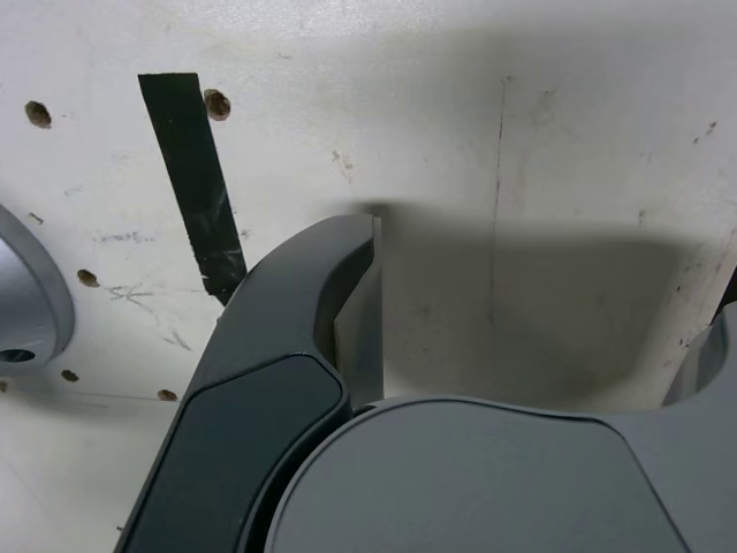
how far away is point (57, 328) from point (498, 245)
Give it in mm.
184 mm
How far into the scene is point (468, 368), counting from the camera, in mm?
182 mm
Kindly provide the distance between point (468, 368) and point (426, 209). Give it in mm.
72 mm
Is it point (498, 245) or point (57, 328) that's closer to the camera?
point (498, 245)
